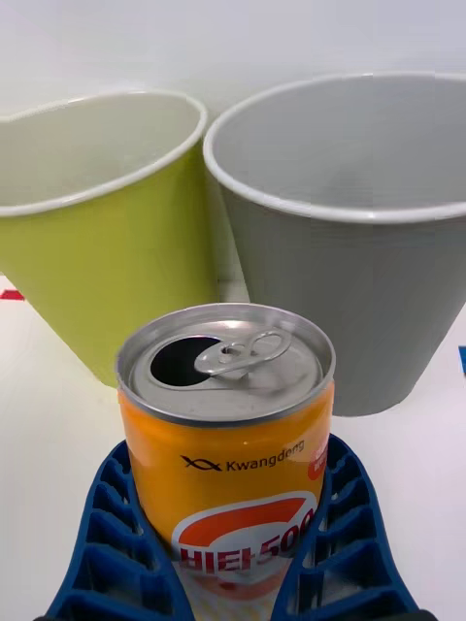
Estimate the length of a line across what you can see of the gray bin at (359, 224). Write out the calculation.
Real size ≈ 28.7 cm
Edge pixels: (334, 78), (334, 413)
Apparent size = 413 - 78 = 335 px
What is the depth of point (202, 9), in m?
0.30
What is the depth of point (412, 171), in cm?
32.7
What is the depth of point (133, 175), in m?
0.23
